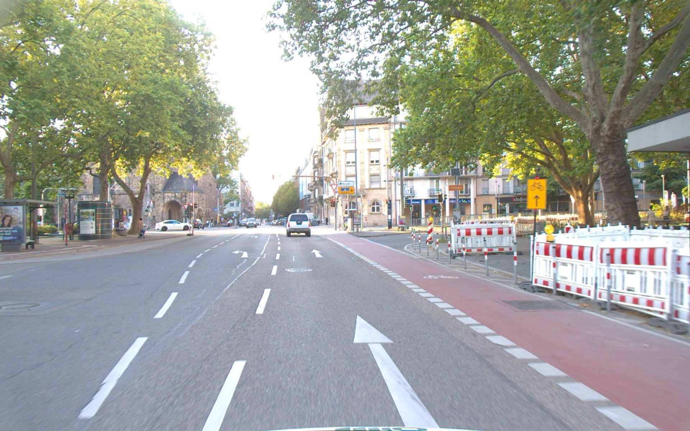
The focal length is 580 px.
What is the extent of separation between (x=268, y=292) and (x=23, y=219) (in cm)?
2255

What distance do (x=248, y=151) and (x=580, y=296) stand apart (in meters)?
50.4

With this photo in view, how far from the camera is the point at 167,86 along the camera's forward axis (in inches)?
1418

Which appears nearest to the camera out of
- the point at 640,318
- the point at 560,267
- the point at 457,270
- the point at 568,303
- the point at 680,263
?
the point at 680,263

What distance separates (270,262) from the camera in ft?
61.5

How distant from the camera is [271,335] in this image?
24.2ft

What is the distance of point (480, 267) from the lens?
17525 mm

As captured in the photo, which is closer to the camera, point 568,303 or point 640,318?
point 640,318

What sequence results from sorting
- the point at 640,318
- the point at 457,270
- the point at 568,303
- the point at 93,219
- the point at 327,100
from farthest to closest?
the point at 93,219, the point at 327,100, the point at 457,270, the point at 568,303, the point at 640,318

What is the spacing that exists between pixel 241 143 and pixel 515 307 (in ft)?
168

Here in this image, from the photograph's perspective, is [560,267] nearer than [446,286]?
Yes

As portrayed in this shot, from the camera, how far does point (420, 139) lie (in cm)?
4318

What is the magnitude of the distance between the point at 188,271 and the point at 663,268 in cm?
1132

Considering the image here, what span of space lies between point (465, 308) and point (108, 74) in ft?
102

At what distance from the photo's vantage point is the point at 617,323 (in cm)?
838

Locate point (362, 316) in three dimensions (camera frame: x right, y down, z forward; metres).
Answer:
(0.17, 1.51, 8.82)

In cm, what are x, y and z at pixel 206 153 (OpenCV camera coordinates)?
(-1363, -527, 5492)

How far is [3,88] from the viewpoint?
25625mm

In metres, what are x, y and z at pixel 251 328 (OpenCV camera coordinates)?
(-1.34, 1.52, 7.90)

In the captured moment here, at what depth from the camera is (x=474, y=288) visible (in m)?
12.3

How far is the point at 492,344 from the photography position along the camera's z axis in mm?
6969

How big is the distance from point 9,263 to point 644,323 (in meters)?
20.1

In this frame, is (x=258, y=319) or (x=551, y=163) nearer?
(x=258, y=319)
